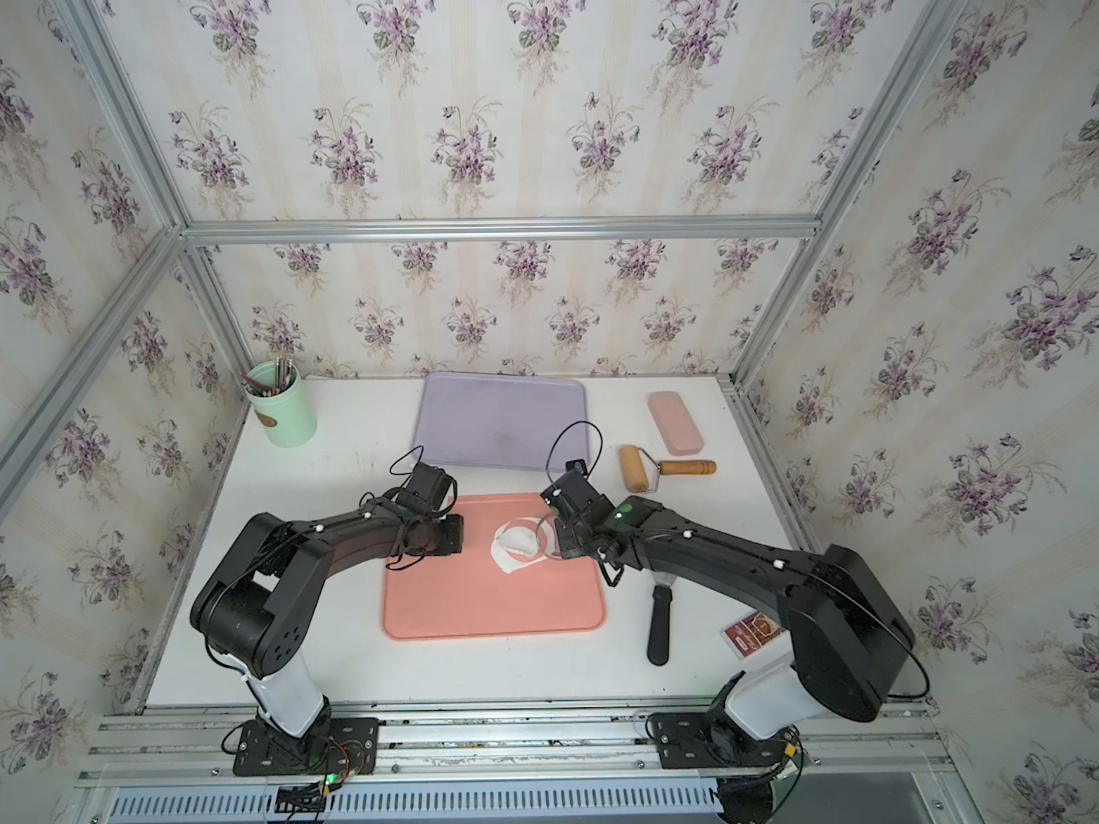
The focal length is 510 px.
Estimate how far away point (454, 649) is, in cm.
83.9
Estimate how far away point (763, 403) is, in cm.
120.8
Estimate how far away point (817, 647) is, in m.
0.441
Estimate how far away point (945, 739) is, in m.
0.750
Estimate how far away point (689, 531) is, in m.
0.567
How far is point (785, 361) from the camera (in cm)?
115.9
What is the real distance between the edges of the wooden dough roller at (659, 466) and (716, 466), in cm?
11.3
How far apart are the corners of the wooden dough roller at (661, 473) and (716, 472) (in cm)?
11.3
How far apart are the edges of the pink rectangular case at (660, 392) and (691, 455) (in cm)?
17.3
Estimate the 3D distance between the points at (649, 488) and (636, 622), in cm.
26.7
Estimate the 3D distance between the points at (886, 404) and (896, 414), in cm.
2.5
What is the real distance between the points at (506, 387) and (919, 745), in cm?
93.5
